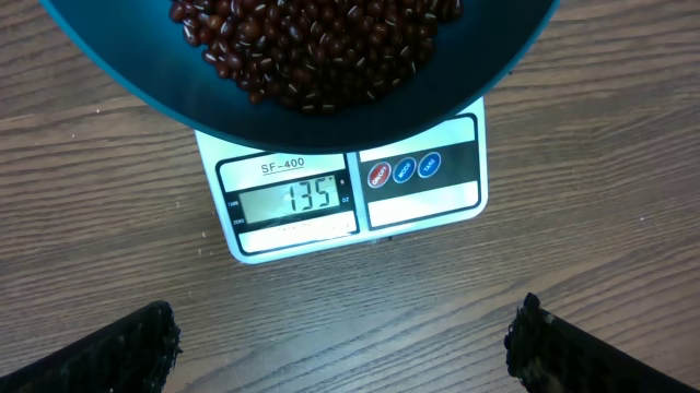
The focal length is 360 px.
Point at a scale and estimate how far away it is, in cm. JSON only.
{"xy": [302, 203], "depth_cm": 19.6}
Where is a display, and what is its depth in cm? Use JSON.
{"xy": [273, 202], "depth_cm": 19.3}
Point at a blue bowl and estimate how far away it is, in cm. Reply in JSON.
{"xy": [125, 32], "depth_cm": 11.6}
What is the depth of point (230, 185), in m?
0.19
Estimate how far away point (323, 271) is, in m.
0.22
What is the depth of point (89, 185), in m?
0.20
